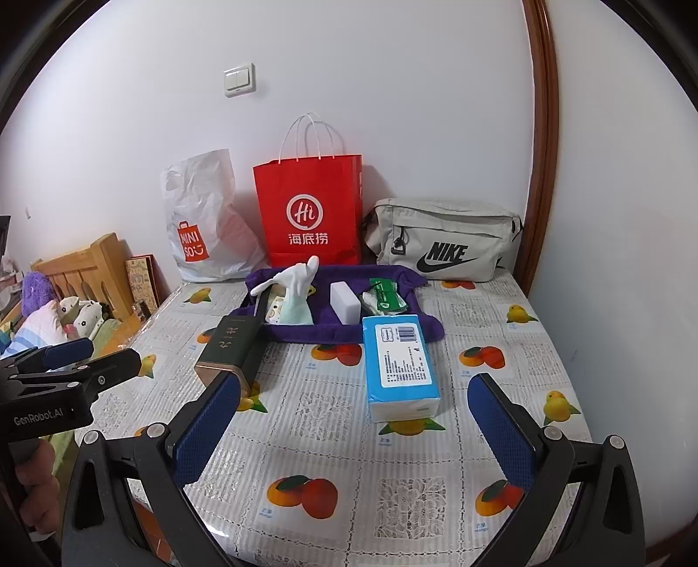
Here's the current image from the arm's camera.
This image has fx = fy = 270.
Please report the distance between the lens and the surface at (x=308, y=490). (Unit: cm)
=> roughly 25.0 cm
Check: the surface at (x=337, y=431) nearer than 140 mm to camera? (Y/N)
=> N
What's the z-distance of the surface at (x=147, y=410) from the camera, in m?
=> roughly 0.317 m
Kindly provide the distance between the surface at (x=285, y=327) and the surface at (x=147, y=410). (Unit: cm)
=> roughly 29.3 cm
